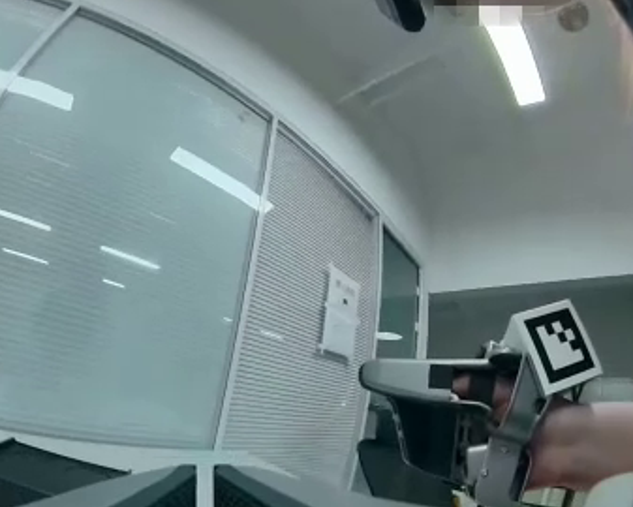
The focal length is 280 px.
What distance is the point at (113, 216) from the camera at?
approximately 30.0 in

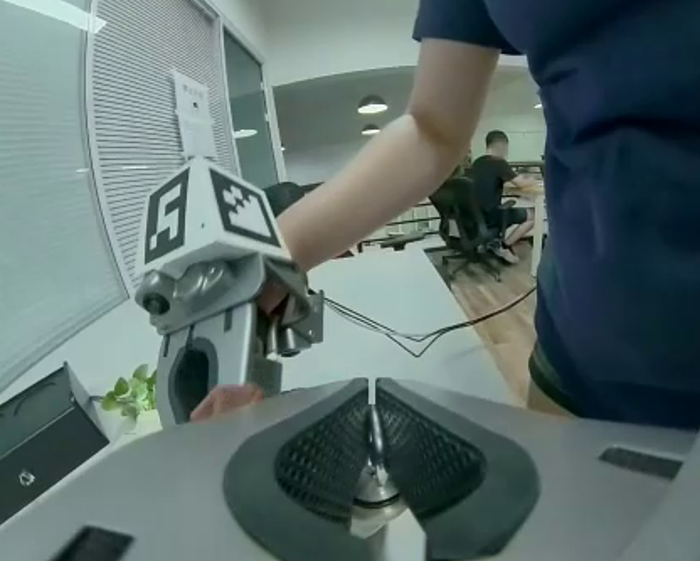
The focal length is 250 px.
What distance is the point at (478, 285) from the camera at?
approximately 76.8 in

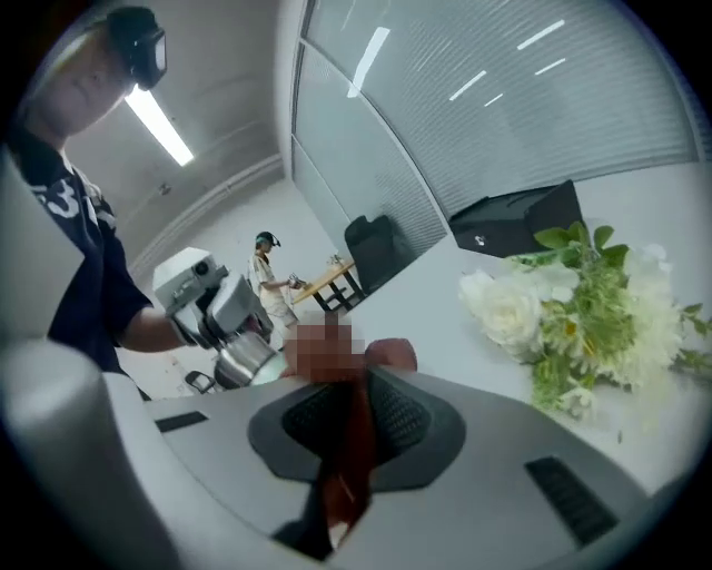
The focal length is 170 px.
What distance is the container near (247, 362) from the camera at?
approximately 4.1 in

